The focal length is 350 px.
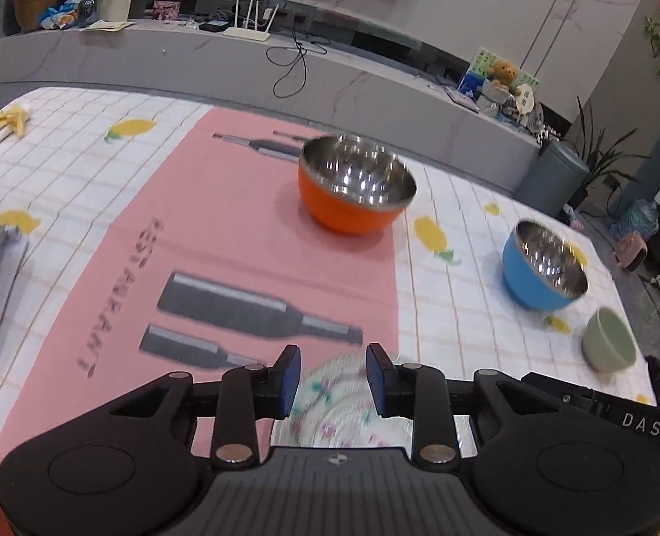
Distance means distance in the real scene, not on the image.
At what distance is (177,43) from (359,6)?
81.7cm

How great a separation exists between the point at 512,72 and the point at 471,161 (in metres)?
0.518

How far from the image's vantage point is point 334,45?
1.410m

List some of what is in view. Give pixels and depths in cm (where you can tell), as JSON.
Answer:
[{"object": "pink mat", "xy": [224, 248], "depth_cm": 31.3}, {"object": "orange steel bowl", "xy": [356, 183], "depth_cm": 37.7}, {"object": "stand", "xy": [3, 277]}, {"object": "small green bowl", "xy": [610, 345], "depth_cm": 30.7}, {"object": "banana peel", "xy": [3, 120]}, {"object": "blue steel bowl", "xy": [545, 269]}]

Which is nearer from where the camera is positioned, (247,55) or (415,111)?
(247,55)

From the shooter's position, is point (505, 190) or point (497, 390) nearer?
point (497, 390)

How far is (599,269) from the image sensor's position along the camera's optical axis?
1.787ft

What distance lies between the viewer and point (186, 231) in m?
0.313

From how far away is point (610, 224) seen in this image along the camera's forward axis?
1881 mm

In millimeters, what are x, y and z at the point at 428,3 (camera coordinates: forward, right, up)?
(1171, 434, 1185)

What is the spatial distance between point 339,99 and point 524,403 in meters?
1.470

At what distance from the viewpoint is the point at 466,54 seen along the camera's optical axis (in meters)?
1.336

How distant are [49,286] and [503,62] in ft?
5.925

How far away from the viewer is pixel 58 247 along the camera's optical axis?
0.831ft

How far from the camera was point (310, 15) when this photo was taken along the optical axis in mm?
1276

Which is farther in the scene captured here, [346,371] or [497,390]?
[346,371]

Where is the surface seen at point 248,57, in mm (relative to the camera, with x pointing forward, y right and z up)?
(1208, -339, 863)

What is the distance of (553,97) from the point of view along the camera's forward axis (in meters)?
1.397
